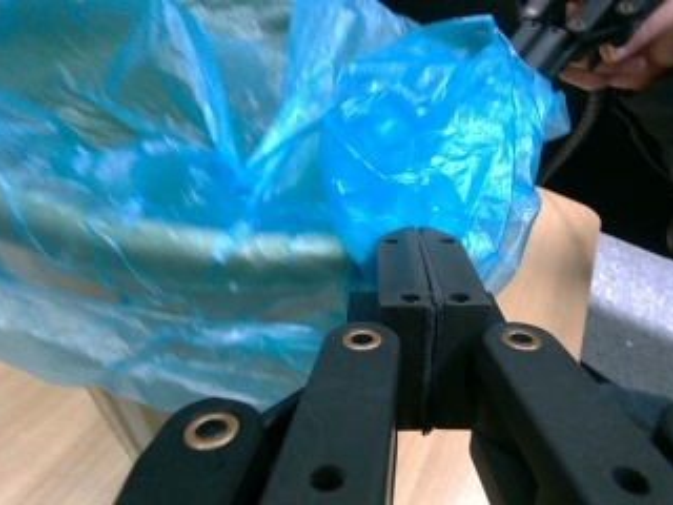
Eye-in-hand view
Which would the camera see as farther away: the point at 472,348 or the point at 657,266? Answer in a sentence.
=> The point at 657,266 is farther.
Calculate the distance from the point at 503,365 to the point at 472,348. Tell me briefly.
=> Looks like 1.4 cm.
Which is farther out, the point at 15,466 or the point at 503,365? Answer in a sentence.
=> It would be the point at 15,466.
